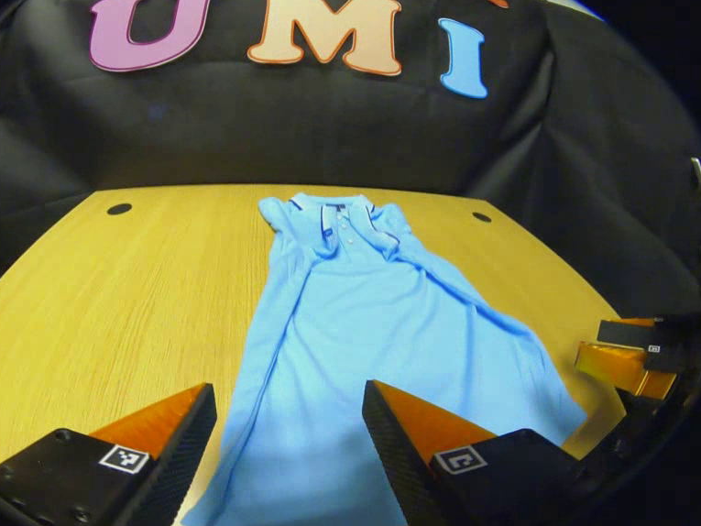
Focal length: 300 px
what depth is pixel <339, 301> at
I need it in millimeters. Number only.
317
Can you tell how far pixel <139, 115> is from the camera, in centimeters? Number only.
40.3
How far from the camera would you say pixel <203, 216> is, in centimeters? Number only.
43.8
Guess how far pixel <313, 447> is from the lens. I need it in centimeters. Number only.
17.5
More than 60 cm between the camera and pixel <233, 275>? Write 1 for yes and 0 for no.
0
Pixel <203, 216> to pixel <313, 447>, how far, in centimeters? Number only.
42.1
